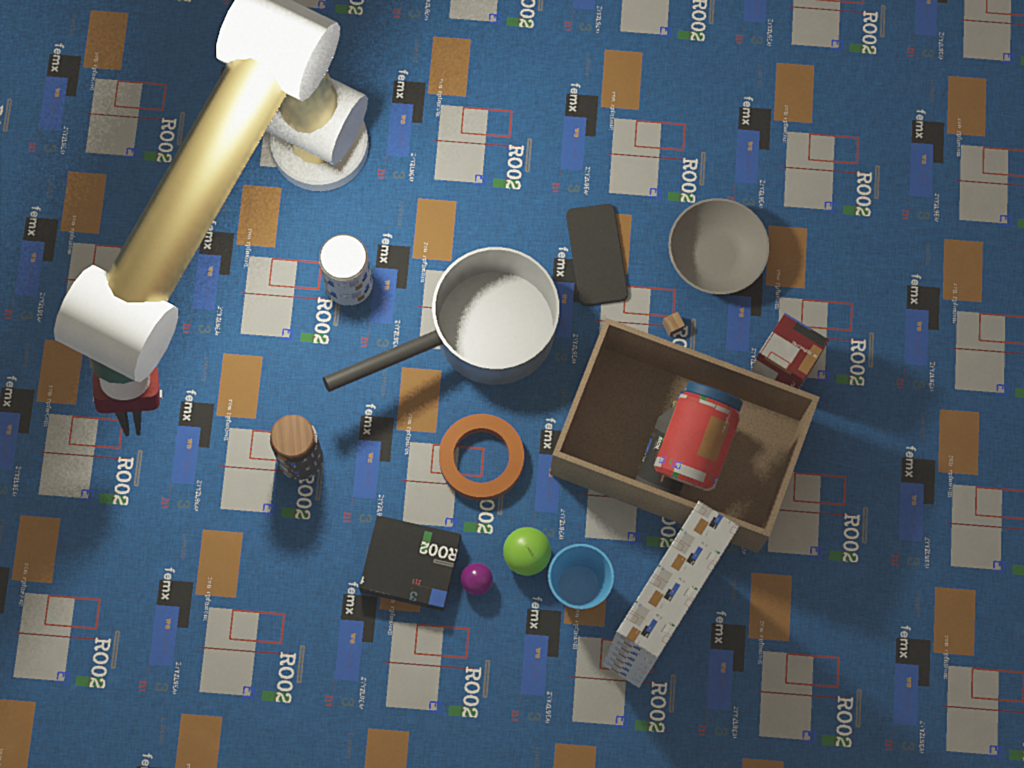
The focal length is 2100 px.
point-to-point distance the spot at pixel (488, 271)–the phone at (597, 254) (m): 0.15
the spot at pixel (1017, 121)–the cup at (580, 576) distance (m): 0.91
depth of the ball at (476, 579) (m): 2.77
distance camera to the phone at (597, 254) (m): 2.92
